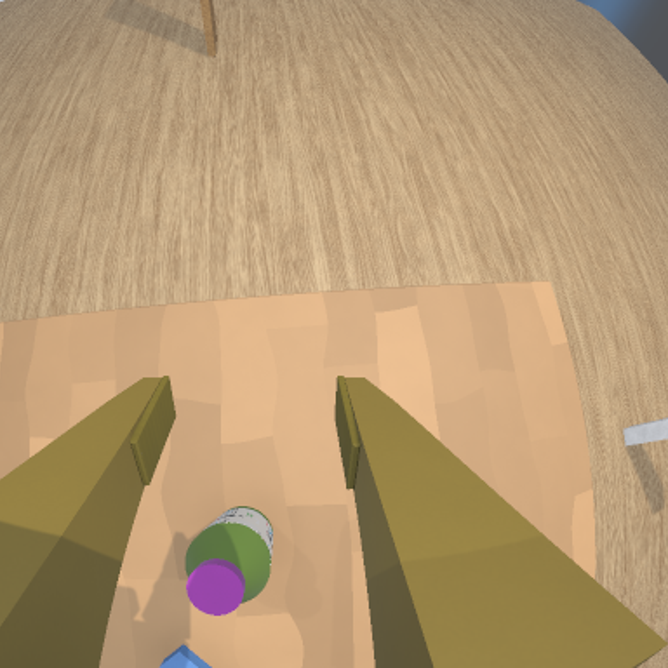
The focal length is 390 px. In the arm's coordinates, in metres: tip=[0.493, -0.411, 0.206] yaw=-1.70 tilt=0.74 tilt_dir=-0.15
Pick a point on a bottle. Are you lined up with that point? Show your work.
Bottle: at (237, 548)
Where the gripper would land if it went straight down: (271, 441)
Offset right in the picture ≈ -0.018 m
Offset up in the picture ≈ -0.073 m
Picture right, in the arm's axes = (cos(yaw), sin(yaw)) = (cos(-1.70), sin(-1.70)) = (-0.129, -0.992)
Picture up, in the arm's axes = (-sin(yaw), cos(yaw)) = (0.992, -0.129)
Move = offset right × picture right + offset up × picture up = -0.018 × (-0.129, -0.992) + (-0.073) × (0.992, -0.129) = (-0.070, 0.027) m
New position = tip + move = (0.493, -0.411) + (-0.070, 0.027) = (0.423, -0.384) m
Length of the move = √((-0.070)² + 0.027²) = 0.075 m
Lined up (within 0.02 m)? 0.075 ≥ 0.02, so no
